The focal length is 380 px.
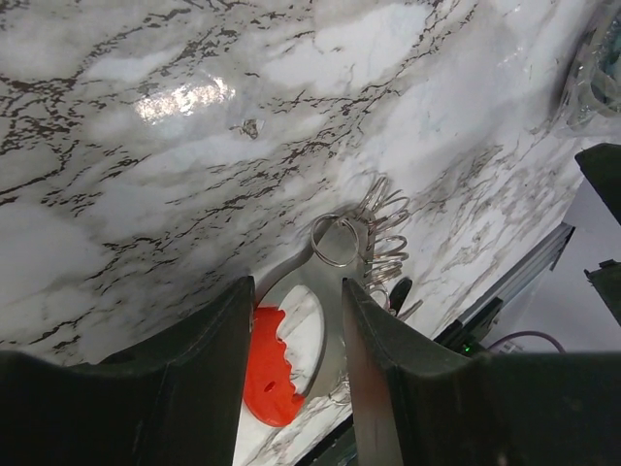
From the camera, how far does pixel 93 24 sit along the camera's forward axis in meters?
0.079

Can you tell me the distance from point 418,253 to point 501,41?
129mm

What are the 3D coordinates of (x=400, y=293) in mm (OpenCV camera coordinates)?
(60, 38, 260)

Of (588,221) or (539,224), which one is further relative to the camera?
(588,221)

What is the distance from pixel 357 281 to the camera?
20.9 cm

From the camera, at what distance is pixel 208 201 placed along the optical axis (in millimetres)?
120

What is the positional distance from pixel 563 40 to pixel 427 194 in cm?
13.9

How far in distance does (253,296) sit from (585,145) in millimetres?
437

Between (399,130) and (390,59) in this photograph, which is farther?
(399,130)

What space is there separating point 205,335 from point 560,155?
1.312ft

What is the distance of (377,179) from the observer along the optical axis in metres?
0.178

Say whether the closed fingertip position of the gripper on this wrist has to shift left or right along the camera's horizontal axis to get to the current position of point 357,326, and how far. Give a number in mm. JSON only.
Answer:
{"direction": "right", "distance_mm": 18}

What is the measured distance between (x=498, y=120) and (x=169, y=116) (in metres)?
0.208

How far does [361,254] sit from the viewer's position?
0.198 meters

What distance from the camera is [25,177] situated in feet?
0.276

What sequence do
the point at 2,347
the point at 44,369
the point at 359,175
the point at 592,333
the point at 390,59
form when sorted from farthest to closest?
the point at 592,333
the point at 359,175
the point at 390,59
the point at 2,347
the point at 44,369

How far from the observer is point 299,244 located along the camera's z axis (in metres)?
0.162

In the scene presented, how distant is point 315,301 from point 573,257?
0.578 m

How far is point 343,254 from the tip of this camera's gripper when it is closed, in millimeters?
45

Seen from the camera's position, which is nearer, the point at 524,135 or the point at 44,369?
the point at 44,369

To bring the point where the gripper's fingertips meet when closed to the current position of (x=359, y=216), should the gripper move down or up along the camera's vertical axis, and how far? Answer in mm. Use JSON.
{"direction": "up", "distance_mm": 29}

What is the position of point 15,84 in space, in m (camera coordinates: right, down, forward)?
(-0.060, -0.031, 0.075)

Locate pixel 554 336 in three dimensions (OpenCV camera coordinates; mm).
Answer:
(435, 178, 677)

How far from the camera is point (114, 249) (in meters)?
0.107

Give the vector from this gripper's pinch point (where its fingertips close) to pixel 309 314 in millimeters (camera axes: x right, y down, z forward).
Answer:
(4, 21, 47)

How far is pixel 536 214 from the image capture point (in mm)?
414

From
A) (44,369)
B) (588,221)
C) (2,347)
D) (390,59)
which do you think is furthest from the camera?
(588,221)
